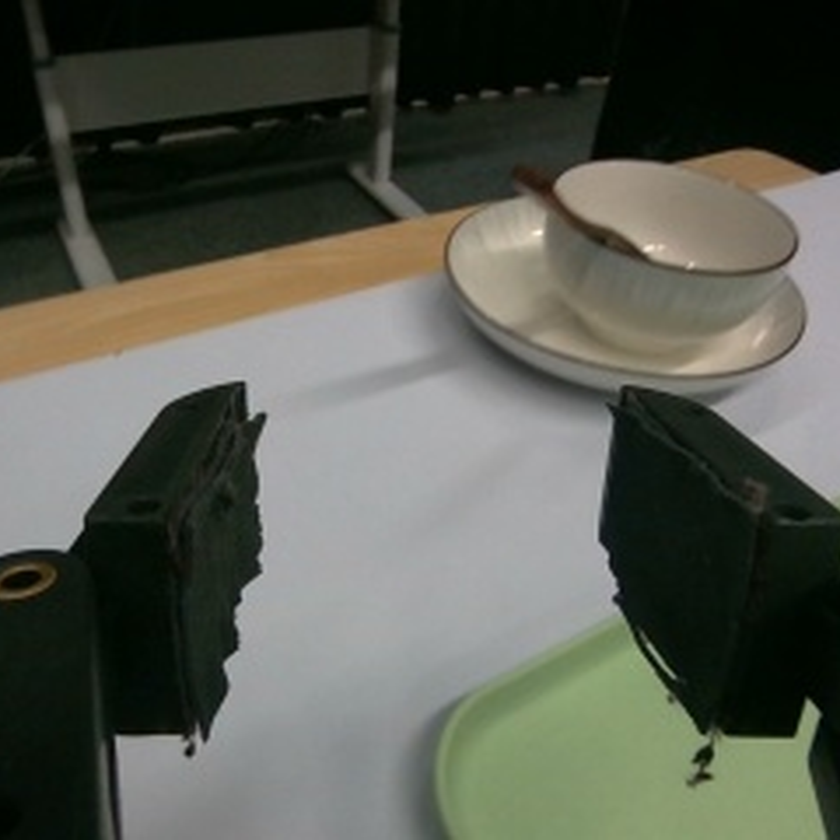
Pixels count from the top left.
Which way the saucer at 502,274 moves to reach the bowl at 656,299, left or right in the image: right.
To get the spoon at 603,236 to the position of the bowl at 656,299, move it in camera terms 2.0 centimetres to the right, 3.0 centimetres down and 1.0 centimetres back.
